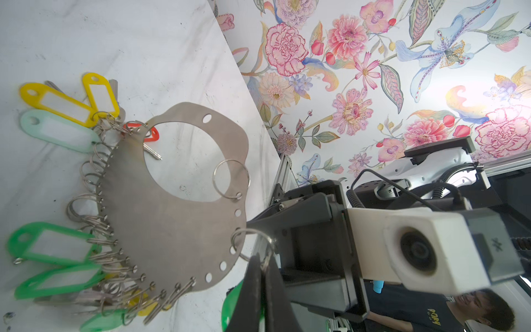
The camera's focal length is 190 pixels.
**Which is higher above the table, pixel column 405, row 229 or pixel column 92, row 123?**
pixel column 405, row 229

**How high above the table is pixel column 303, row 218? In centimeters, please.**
16.4 centimeters

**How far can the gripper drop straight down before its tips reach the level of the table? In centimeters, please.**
15.0 centimeters

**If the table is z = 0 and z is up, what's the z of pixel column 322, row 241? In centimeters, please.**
16.8 centimeters

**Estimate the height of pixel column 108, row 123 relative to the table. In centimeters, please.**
0.0 centimeters

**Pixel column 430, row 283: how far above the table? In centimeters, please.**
22.2 centimeters

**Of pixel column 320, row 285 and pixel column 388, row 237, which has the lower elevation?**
pixel column 320, row 285

